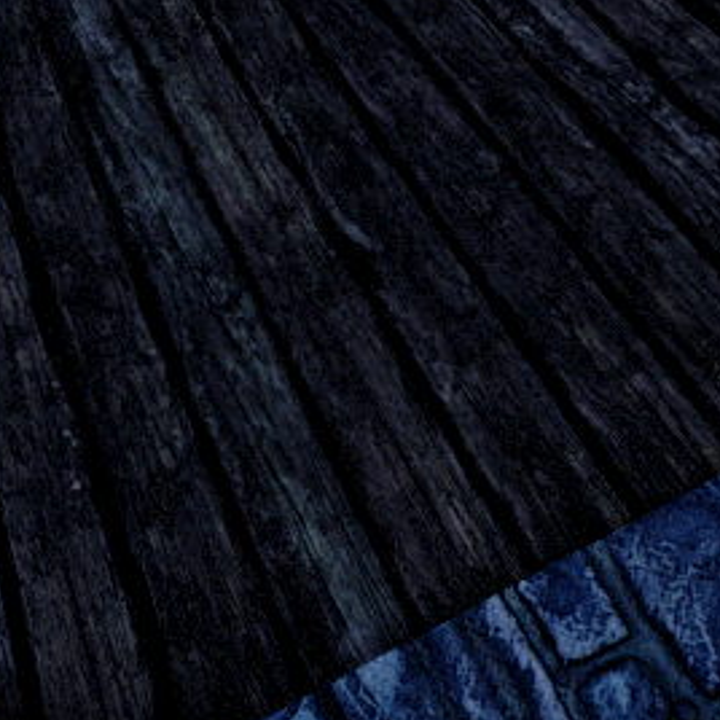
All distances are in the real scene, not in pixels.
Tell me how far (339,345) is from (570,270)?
0.58m

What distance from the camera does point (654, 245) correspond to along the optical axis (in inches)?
84.3

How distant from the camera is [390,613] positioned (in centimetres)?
187

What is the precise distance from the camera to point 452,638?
72.5 inches

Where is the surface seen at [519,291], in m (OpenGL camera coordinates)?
(0.37, 0.18, -2.12)

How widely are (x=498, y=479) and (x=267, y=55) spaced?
1386 millimetres

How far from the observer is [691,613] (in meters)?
1.83

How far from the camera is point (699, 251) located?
2127mm

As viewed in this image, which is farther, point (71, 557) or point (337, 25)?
point (337, 25)

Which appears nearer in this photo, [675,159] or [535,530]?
[535,530]

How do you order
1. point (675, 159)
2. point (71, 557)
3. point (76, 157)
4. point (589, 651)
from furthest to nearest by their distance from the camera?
point (76, 157), point (675, 159), point (71, 557), point (589, 651)

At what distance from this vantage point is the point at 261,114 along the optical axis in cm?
241

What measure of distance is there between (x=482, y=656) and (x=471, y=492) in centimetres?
30

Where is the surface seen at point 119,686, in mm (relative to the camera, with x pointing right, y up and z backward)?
(-488, -627, -1852)

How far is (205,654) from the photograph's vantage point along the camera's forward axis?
6.12 ft

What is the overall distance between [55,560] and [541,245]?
1336 mm

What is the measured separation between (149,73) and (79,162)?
0.38 meters

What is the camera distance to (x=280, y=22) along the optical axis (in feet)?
8.30

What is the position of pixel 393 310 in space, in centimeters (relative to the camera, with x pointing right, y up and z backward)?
(8, 13, -212)

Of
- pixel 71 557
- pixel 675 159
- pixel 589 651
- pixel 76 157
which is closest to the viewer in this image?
pixel 589 651

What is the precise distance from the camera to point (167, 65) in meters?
2.50

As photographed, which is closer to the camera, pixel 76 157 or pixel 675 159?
pixel 675 159

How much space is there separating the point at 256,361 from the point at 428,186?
2.12 feet
